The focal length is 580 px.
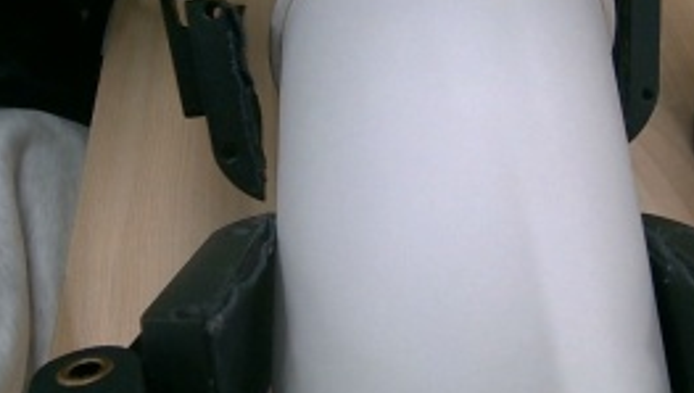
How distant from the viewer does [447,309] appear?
6.4cm

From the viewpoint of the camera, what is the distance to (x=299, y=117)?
3.50 inches

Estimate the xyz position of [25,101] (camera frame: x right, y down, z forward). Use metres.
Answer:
(-0.166, -0.049, 0.318)

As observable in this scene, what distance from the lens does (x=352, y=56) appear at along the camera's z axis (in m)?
0.085

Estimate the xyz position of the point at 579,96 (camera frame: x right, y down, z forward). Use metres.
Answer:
(0.033, -0.014, 0.079)

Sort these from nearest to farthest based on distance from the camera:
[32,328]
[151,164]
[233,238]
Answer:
[233,238]
[32,328]
[151,164]

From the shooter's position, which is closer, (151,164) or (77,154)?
(151,164)

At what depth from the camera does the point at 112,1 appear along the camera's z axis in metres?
0.352

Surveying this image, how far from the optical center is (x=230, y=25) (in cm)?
12.3

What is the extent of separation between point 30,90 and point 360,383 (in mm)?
311

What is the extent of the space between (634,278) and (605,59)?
0.038 meters

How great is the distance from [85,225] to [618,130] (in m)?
0.232

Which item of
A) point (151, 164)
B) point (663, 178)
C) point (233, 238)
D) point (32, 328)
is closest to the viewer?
point (233, 238)

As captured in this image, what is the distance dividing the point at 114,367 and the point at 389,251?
34 millimetres

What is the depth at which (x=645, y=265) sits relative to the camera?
0.074m

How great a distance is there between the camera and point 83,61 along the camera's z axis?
33.8 cm

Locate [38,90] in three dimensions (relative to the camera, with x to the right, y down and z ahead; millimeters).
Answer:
(-160, -55, 319)

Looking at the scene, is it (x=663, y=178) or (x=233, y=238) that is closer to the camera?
(x=233, y=238)

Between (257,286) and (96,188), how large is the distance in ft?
0.710

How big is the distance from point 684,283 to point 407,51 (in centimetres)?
4.8

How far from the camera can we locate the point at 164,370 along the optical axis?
66 mm

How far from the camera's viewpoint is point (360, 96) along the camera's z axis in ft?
0.265

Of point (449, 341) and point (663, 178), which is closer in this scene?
point (449, 341)
